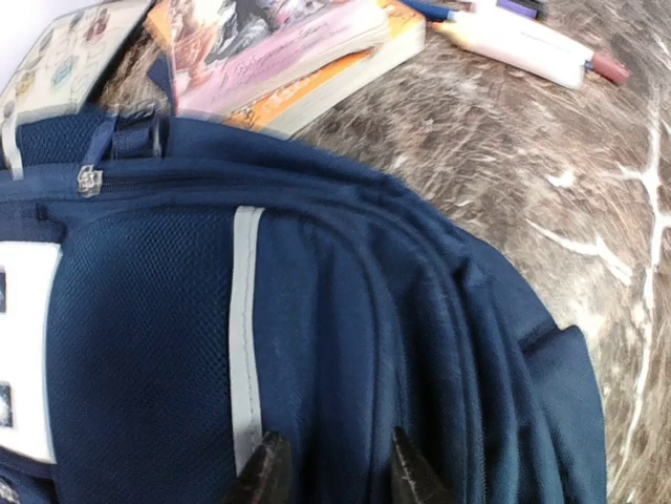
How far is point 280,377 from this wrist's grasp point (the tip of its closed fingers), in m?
0.026

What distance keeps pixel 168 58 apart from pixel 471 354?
28.2 cm

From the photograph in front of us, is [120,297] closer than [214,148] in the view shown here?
Yes

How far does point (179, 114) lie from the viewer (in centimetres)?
17.3

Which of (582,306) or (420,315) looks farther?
(582,306)

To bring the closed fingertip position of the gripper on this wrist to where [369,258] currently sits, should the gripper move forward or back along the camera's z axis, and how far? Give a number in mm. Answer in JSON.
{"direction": "forward", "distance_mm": 22}

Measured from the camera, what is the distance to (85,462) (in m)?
0.108

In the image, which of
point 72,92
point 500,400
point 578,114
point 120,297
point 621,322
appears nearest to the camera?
point 500,400

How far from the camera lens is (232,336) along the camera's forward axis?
0.109m

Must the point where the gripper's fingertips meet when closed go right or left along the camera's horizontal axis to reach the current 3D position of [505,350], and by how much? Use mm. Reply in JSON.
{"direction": "right", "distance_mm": 57}

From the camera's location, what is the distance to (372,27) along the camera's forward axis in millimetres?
159

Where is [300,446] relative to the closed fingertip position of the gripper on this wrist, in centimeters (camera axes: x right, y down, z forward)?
(-1.0, 0.4, 0.5)

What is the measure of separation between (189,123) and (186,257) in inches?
3.26

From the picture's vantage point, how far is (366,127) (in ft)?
0.637

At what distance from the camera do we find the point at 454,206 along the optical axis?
174 mm

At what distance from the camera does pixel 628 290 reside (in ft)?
0.475

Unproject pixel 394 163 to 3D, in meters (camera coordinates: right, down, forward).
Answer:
(0.036, -0.048, 0.185)

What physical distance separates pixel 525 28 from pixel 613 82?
0.243 feet

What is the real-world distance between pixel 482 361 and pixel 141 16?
0.369 meters

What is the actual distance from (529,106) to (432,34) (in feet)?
0.271

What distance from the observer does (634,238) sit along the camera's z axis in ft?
0.493

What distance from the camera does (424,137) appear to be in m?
0.187

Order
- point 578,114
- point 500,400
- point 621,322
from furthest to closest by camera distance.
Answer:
point 578,114, point 621,322, point 500,400

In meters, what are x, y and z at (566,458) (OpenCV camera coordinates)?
(0.080, 0.068, 0.087)

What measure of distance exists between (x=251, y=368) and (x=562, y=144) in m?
0.200

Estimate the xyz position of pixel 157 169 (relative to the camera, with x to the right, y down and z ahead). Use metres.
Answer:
(-0.081, -0.040, 0.157)

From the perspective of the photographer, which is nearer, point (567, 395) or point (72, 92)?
point (567, 395)
